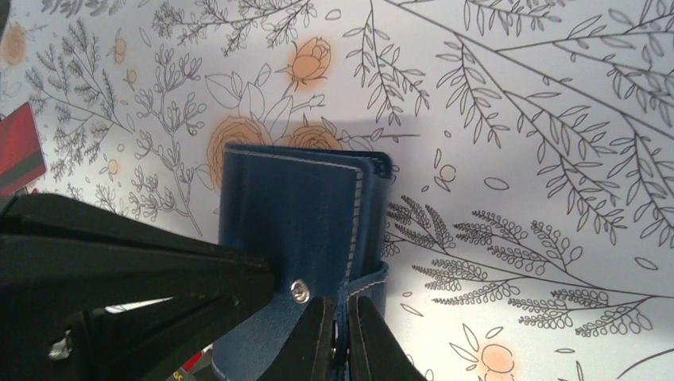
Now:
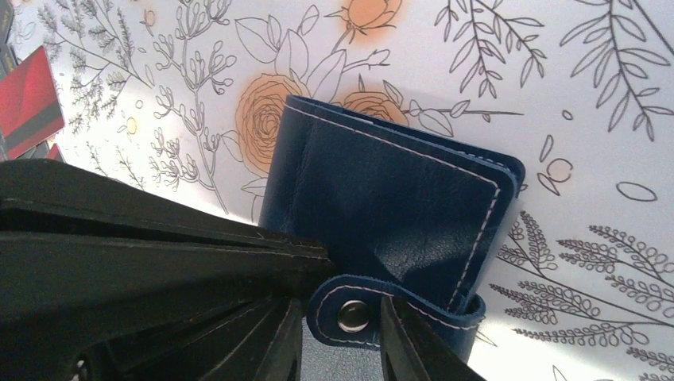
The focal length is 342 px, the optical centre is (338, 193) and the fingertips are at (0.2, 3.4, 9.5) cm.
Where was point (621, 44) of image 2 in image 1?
[472, 85]
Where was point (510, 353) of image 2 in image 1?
[433, 318]
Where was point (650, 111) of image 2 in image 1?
[495, 128]
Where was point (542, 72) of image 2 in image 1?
[428, 106]
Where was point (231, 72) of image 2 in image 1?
[203, 117]
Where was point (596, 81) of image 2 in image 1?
[461, 110]
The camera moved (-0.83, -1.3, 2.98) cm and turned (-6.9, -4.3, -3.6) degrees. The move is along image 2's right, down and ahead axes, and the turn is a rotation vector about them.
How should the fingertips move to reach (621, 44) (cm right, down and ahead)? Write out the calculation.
In image 1: (472, 85)
Lens distortion: small
Without the rotation = (472, 85) rotated by (6.9, 4.3, 3.6) degrees = (518, 43)
Parallax in x = 518 − 621 = -103 px
Pixels from centre = 518 − 338 = 180 px
Depth = (focal length × move right − pixels from centre × move ahead) / parallax = (342 × (-0.83) − 180 × 2.98) / (-103) = (-283.86 − 536.4) / (-103) = -820.26 / (-103) = 8.0 cm
Right of the camera = (x − centre x) × depth / focal length = (621 − 338) × 8.0 / 342 = 6.6 cm
Down from the camera = (y − centre y) × depth / focal length = (44 − 193) × 8.0 / 342 = -3.5 cm
From the fingertips = (right, down, depth) − fingertips = (6.6, -3.5, 8.0) − (0.2, 3.4, 9.5) = (6.4, -6.9, -1.5) cm
Between the fingers? no
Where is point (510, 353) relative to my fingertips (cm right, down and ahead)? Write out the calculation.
In image 1: (433, 318)
Lens distortion: small
Without the rotation = (433, 318) rotated by (6.9, 4.3, 3.6) degrees = (450, 282)
Parallax in y = 282 − 353 = -71 px
Pixels from centre = 282 − 193 = 89 px
Depth = (focal length × move down − pixels from centre × move ahead) / parallax = (342 × (-1.3) − 89 × 2.98) / (-71) = (-444.6 − 265.22) / (-71) = -709.82 / (-71) = 10.0 cm
Right of the camera = (x − centre x) × depth / focal length = (510 − 338) × 10.0 / 342 = 5.0 cm
Down from the camera = (y − centre y) × depth / focal length = (353 − 193) × 10.0 / 342 = 4.7 cm
From the fingertips = (right, down, depth) − fingertips = (5.0, 4.7, 10.0) − (0.2, 3.4, 9.5) = (4.8, 1.3, 0.5) cm
Between the fingers? maybe
